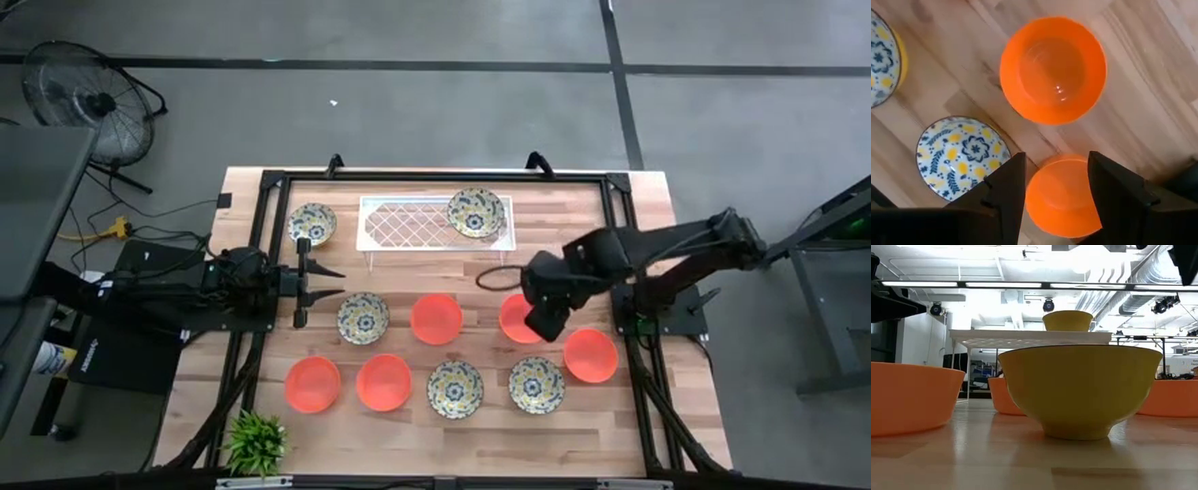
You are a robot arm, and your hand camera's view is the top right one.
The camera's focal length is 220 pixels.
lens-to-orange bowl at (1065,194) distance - 334 mm
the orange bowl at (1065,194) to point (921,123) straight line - 238 mm
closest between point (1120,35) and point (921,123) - Point (1120,35)
